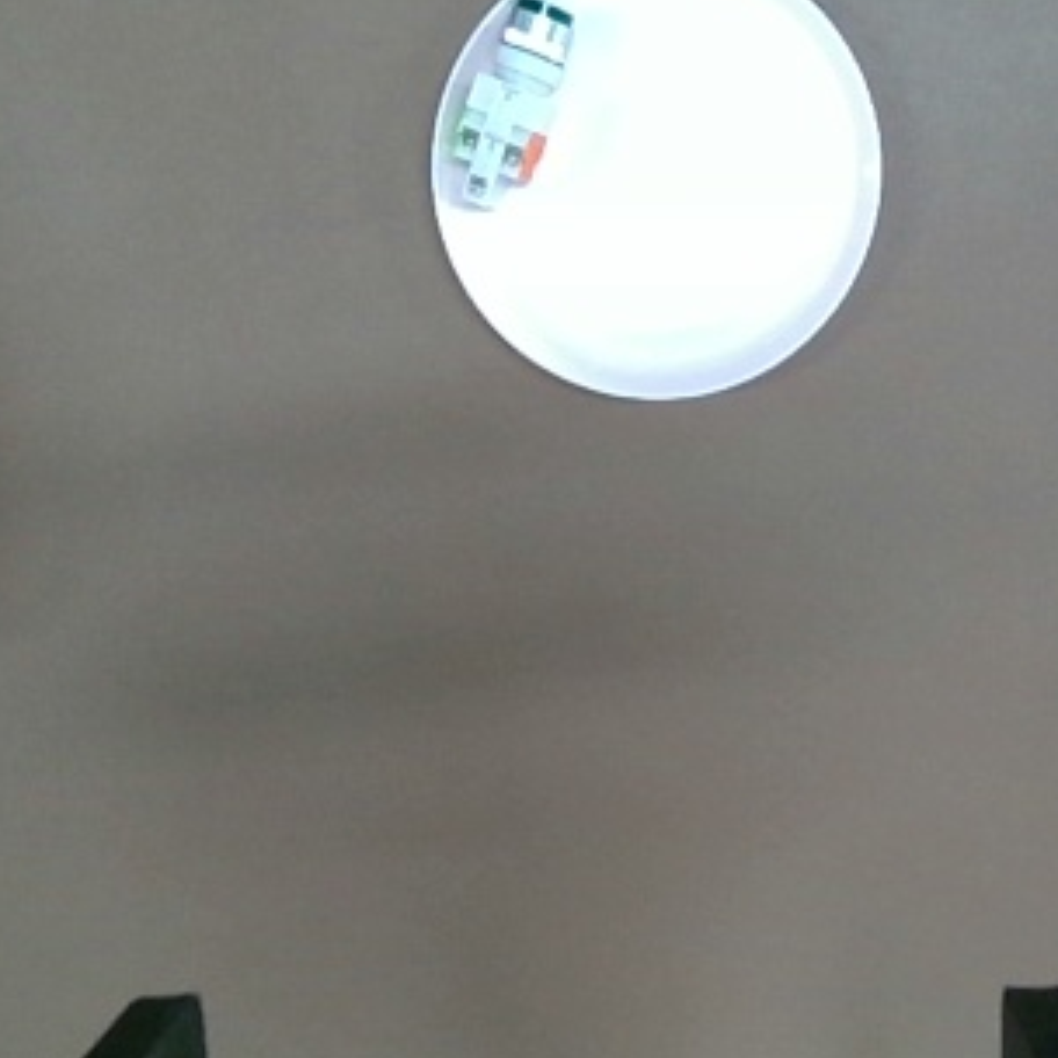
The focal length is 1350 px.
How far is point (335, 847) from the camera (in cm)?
64.4
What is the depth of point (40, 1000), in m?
0.668
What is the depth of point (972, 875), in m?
0.640
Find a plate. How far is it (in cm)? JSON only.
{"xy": [680, 241], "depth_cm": 57.0}
